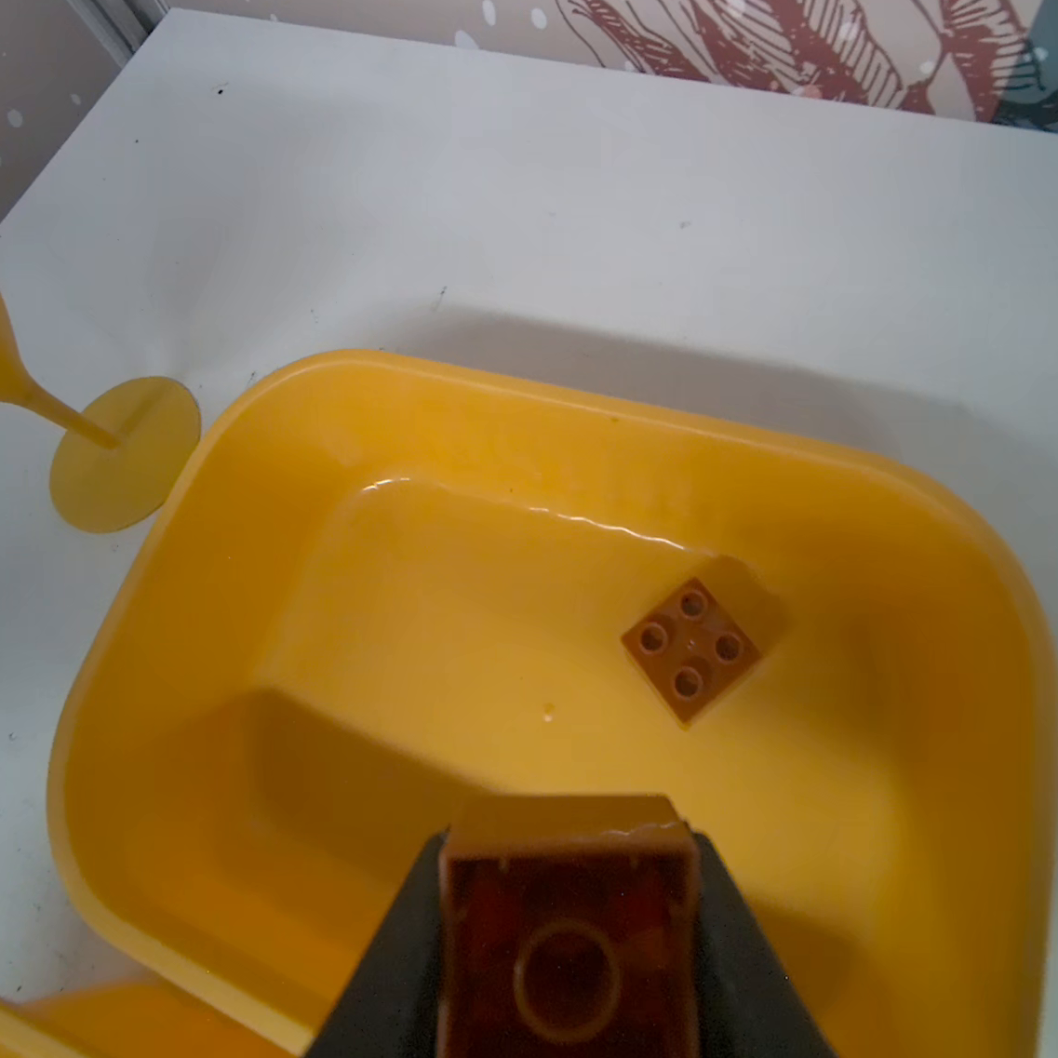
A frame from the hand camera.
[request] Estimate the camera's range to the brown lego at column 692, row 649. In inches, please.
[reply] roughly 7.7 inches
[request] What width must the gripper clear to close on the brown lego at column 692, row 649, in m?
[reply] roughly 0.031 metres
